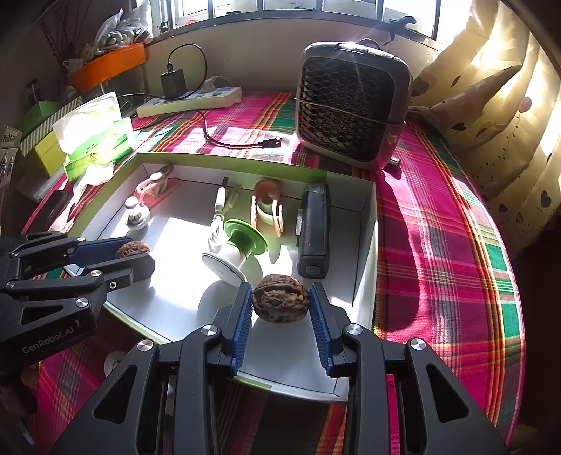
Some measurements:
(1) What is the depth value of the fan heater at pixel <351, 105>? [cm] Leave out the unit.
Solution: 17.0
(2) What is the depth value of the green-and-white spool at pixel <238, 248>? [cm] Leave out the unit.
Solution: 12.9
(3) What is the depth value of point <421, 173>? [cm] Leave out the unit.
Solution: 23.2
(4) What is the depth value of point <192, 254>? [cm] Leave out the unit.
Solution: 15.5
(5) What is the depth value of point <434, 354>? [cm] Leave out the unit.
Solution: 5.5
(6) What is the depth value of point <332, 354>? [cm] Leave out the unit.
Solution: 6.9
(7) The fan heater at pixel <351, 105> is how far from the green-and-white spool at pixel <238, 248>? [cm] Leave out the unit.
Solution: 16.6
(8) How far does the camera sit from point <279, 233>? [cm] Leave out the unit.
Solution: 15.3
